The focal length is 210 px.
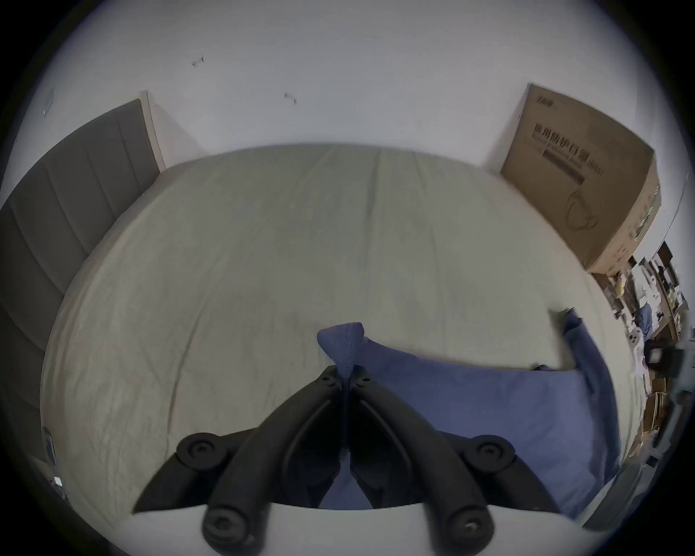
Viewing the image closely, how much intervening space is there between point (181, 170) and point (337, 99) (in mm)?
598

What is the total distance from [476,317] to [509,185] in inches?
29.99

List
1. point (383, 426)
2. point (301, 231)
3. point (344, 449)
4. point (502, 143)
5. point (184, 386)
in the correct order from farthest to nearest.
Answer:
point (502, 143) > point (301, 231) > point (184, 386) > point (344, 449) > point (383, 426)

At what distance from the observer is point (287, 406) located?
6.9 centimetres

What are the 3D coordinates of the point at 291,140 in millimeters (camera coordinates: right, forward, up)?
(-203, 619, 498)

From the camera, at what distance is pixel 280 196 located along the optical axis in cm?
35.8

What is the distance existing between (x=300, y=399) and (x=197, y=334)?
184mm

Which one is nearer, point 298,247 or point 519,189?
point 298,247

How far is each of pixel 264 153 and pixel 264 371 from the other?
2.065 feet

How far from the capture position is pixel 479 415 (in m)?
0.15

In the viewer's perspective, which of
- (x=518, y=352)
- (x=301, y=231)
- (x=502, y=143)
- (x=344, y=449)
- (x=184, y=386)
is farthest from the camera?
(x=502, y=143)

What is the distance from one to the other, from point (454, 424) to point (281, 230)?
12.97 inches

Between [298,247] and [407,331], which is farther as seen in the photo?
[298,247]

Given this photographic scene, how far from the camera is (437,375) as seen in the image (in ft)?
0.58

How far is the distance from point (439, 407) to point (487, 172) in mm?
901

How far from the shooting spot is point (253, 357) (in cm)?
18.0

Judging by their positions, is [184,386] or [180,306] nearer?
[184,386]

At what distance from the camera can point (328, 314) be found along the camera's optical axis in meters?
0.22

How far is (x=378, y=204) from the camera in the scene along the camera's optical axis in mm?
359

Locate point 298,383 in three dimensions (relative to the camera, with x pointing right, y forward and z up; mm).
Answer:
(-45, 170, -95)

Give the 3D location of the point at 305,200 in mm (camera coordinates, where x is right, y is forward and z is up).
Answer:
(-77, 352, 143)

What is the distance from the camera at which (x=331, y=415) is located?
7.8 cm

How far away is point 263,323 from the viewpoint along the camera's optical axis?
0.667 feet
